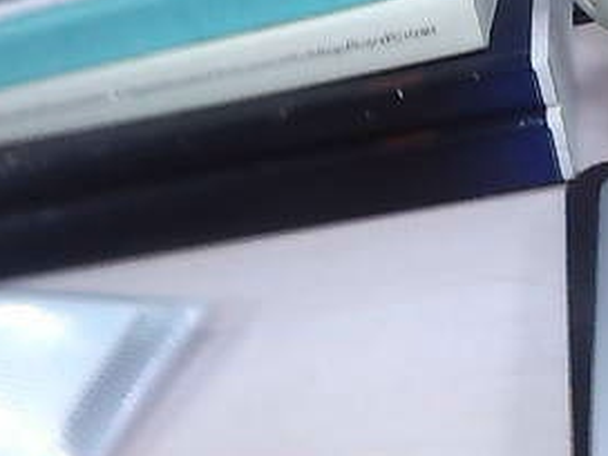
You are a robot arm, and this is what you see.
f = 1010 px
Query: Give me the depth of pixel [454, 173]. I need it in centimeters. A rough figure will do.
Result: 39 centimeters.
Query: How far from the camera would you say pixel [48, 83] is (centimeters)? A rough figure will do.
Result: 45 centimeters.
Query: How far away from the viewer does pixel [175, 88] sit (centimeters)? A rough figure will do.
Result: 44 centimeters.
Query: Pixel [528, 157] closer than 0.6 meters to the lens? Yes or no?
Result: Yes.
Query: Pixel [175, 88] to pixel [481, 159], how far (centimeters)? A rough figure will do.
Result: 14 centimeters.
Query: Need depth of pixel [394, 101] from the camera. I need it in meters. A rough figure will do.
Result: 0.39 meters.
